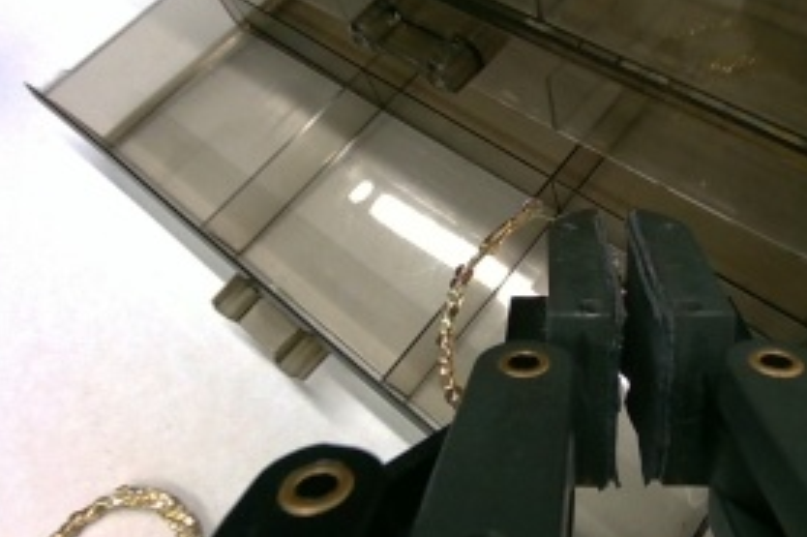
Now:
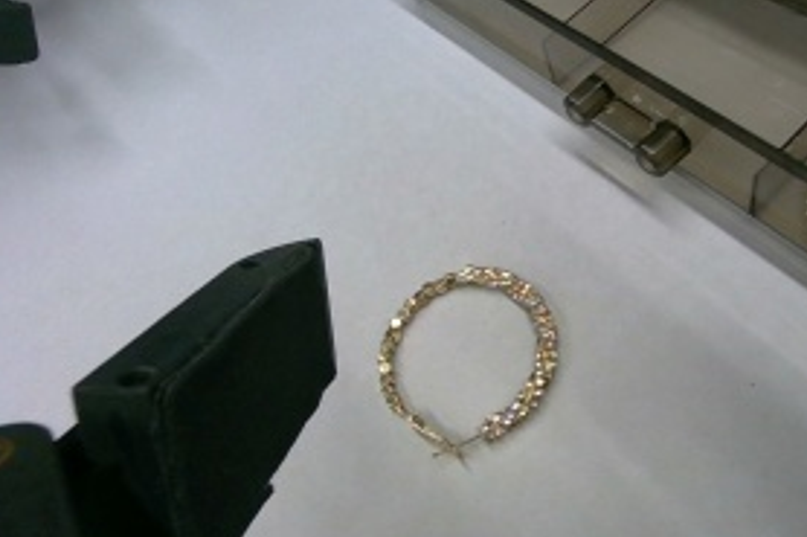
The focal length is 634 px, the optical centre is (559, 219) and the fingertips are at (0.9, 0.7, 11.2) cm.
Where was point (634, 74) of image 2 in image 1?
[264, 287]
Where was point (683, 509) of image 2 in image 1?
out of view
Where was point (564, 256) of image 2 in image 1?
[225, 461]
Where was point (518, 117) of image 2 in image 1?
[195, 295]
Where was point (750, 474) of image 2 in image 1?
out of view
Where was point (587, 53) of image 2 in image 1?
[222, 258]
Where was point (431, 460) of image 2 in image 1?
out of view
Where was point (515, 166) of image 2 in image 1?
[187, 357]
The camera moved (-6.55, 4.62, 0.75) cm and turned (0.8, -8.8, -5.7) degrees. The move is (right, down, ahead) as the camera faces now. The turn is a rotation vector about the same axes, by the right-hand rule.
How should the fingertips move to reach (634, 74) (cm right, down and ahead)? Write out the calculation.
Match in image 1: (264, 287)
Lens distortion: small
With the camera's turn undone = (264, 287) rotated by (-0.8, 8.8, 5.7) degrees = (370, 269)
Parallax in x = 370 - 634 = -264 px
Pixels from centre = 370 - 559 = -189 px
Depth = (focal length · move right - pixels from centre · move ahead) / parallax = (634 · (-6.55) - (-189) · 0.75) / (-264) = (-4152.7 - (-141.75)) / (-264) = -4010.95 / (-264) = 15.2 cm
Right of the camera = (x - centre x) · depth / focal length = (634 - 559) · 15.2 / 634 = 1.8 cm
Down from the camera = (y - centre y) · depth / focal length = (74 - 219) · 15.2 / 634 = -3.5 cm
From the fingertips = (right, down, depth) - fingertips = (1.8, -3.5, 15.2) - (0.9, 0.7, 11.2) = (0.9, -4.2, 4.0) cm
Between the fingers? no
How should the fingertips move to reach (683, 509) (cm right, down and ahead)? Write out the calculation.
Match in image 1: out of view, so can't triangulate
Depth ≈ 12.4 cm
Right of the camera = (x - centre x) · depth / focal length = (683 - 559) · 12.4 / 634 = 2.4 cm
Down from the camera = (y - centre y) · depth / focal length = (509 - 219) · 12.4 / 634 = 5.7 cm
From the fingertips = (right, down, depth) - fingertips = (2.4, 5.7, 12.4) - (0.9, 0.7, 11.2) = (1.5, 5.0, 1.2) cm
Between the fingers? no
